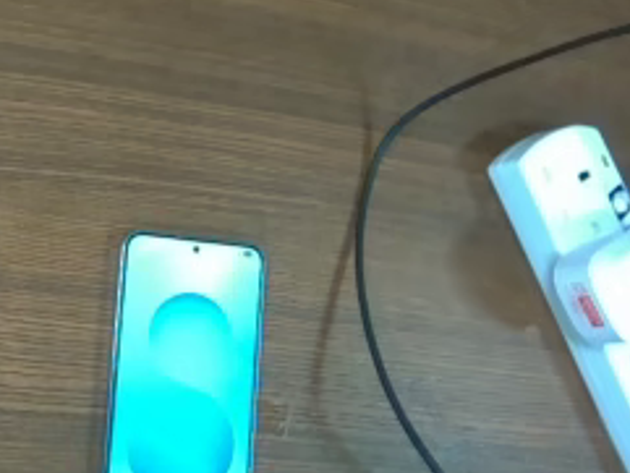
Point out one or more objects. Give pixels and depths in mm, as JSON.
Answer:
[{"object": "phone", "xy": [184, 398], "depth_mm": 389}]

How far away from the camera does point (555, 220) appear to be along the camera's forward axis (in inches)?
18.90

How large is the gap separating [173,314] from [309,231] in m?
0.087

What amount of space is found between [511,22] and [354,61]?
0.350 ft

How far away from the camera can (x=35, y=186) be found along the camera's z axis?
37.3cm

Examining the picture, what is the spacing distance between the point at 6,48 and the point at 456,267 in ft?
0.853

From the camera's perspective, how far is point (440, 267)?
47.5cm

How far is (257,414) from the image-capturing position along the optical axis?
1.363 ft

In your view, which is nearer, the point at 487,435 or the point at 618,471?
the point at 487,435

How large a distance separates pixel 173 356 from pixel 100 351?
0.111ft

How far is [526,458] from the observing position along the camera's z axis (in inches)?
19.21

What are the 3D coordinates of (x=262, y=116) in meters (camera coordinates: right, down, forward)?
(-0.028, -0.061, 0.434)

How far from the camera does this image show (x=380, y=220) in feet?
1.510

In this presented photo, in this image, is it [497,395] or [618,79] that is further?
[618,79]

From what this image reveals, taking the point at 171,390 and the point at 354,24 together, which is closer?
the point at 171,390

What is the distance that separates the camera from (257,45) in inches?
17.20

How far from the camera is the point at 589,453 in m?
0.508

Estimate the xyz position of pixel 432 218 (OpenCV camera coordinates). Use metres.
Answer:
(0.058, -0.010, 0.476)
